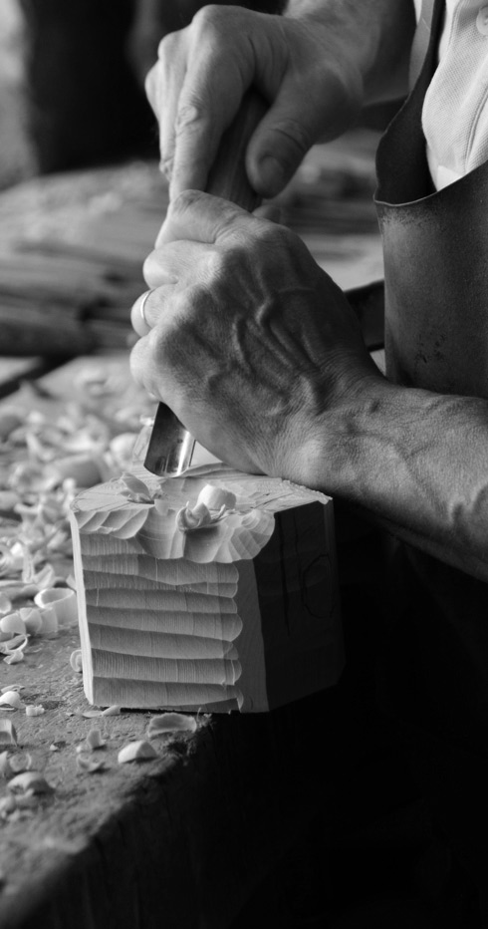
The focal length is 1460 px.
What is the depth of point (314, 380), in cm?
58.9
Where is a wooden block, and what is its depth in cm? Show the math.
Pixel: (206, 592)
Edges: (75, 574), (338, 610)
Size in pixels = sqrt((338 - 75)**2 + (610 - 574)**2) = 265 px
Real size ~ 9.7 cm
Depth = focal length * real size / size in pixels = 1460 * 9.7 / 265 = 53.4 cm
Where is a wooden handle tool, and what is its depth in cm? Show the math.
Pixel: (237, 191)
Edges: (162, 475), (252, 90)
Size in pixels = sqrt((252 - 162)**2 + (475 - 90)**2) = 395 px
Real size ~ 18.9 cm
Depth = focal length * real size / size in pixels = 1460 * 18.9 / 395 = 69.9 cm
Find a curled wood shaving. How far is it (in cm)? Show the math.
Pixel: (206, 509)
Edges: (177, 526), (234, 493)
Size in pixels = sqrt((234 - 177)**2 + (526 - 493)**2) = 66 px
Real size ~ 2.4 cm
Depth = focal length * real size / size in pixels = 1460 * 2.4 / 66 = 53.1 cm
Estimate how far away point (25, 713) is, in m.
0.549
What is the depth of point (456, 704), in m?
0.613
